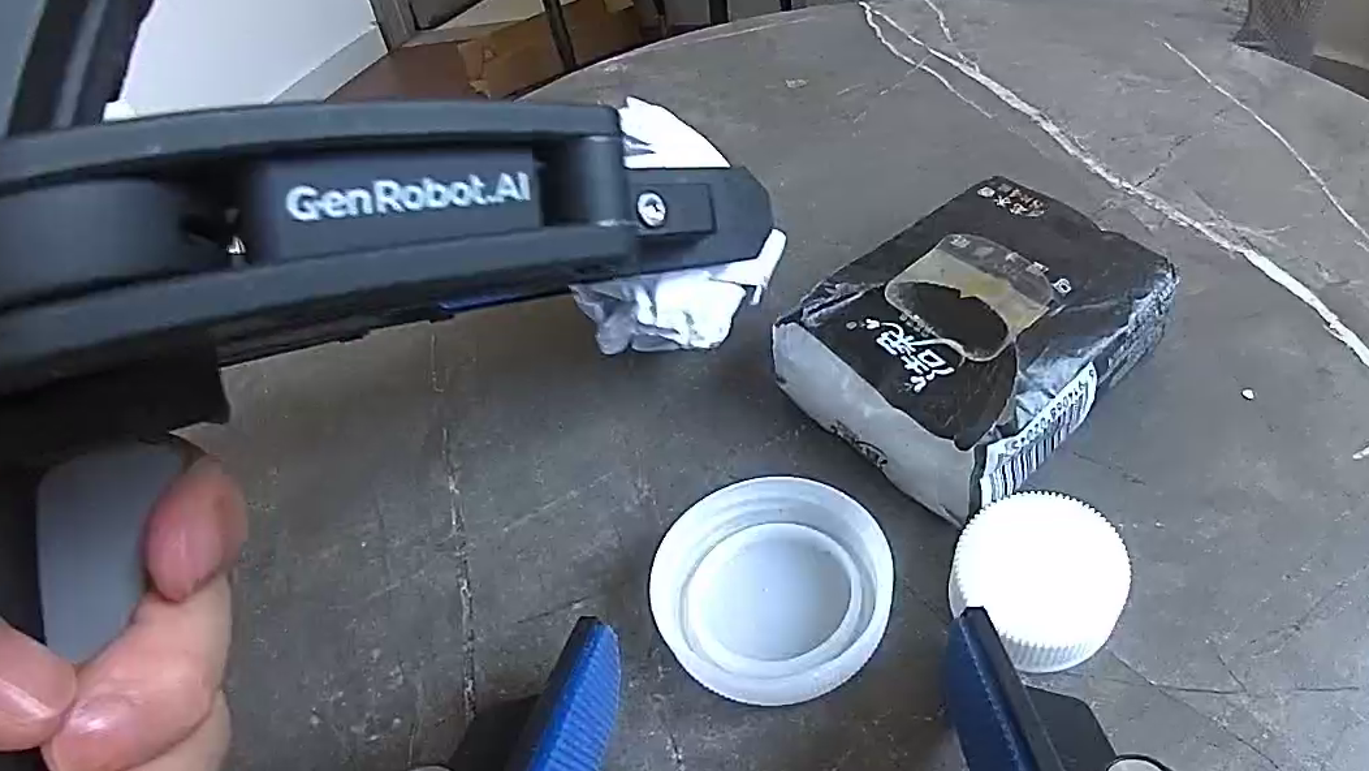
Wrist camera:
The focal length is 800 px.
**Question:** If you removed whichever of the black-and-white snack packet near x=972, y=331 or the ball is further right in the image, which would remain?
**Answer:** the ball

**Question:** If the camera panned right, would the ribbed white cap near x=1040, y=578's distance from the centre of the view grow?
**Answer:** no

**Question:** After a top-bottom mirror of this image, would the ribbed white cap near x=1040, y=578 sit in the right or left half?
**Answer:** right

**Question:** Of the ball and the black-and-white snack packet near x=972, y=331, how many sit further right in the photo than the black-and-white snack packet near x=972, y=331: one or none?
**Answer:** none

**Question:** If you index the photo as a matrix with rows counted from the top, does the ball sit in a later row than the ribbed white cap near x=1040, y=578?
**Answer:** no

